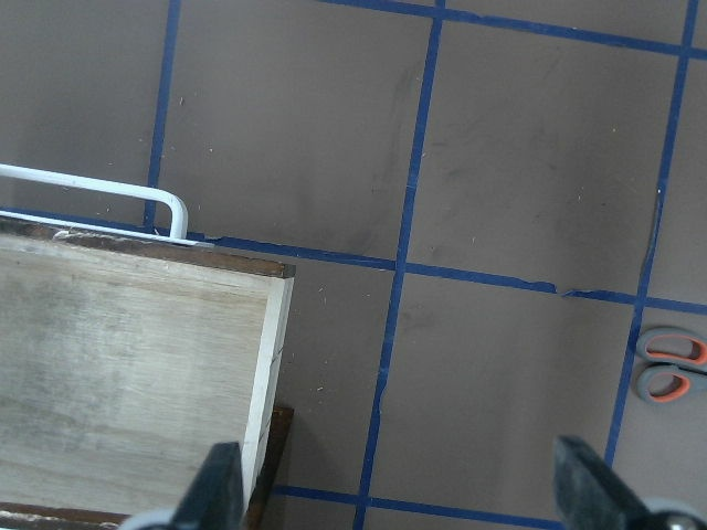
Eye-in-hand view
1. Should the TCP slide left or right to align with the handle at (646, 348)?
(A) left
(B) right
(B)
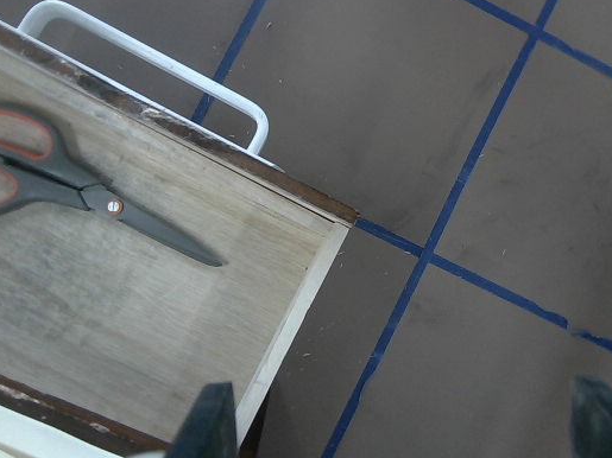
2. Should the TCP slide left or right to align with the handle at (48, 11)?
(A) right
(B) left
(B)
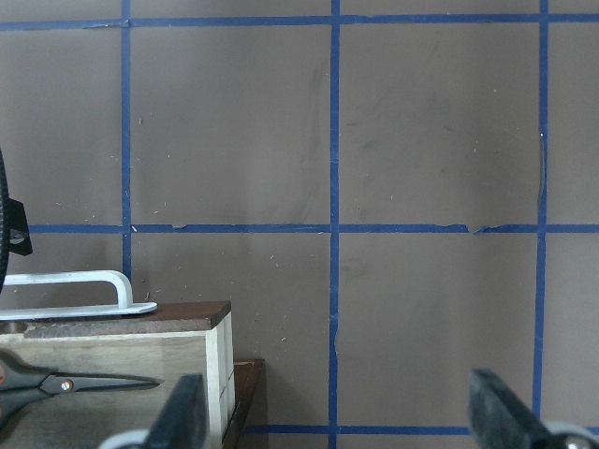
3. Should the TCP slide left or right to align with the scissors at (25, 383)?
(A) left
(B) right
(A)
